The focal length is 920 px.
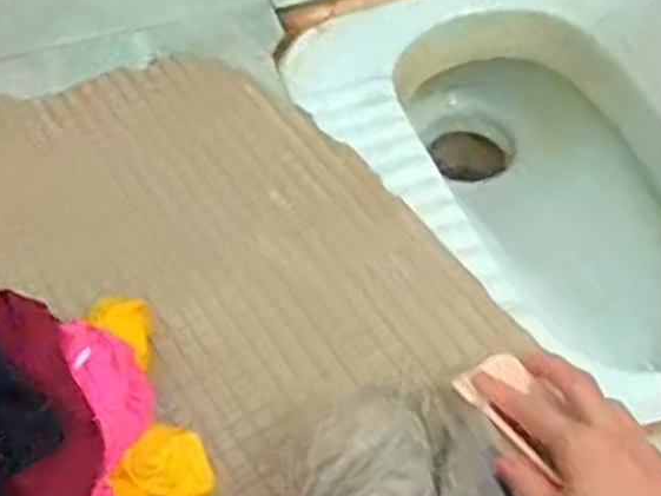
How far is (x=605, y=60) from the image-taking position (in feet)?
2.698

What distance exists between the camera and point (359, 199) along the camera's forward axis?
707mm

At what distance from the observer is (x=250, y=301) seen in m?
0.664

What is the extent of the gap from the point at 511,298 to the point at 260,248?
18.7cm

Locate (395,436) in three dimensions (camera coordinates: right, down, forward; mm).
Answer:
(33, 98, 474)

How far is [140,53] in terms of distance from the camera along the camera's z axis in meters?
0.823

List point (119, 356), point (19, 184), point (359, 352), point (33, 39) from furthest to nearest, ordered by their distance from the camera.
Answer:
point (33, 39)
point (19, 184)
point (359, 352)
point (119, 356)

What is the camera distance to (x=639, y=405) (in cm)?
60.4

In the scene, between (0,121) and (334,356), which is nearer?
(334,356)

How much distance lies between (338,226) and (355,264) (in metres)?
0.037

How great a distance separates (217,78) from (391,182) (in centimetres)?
18.3

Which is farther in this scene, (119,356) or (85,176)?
(85,176)

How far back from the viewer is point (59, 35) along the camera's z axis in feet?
2.708

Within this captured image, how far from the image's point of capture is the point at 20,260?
67.9 centimetres

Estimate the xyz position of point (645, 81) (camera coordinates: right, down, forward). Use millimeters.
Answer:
(260, -136, 795)

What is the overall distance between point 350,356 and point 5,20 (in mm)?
459

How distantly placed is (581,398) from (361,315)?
17.2cm

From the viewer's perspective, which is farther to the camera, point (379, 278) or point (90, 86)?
point (90, 86)

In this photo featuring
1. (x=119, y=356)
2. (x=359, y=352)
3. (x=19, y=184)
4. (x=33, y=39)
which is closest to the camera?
(x=119, y=356)

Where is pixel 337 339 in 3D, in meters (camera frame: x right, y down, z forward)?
(0.005, 0.064, 0.640)

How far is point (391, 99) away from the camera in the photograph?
0.791 m

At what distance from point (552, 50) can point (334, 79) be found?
8.10 inches

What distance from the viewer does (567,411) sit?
52.5 centimetres
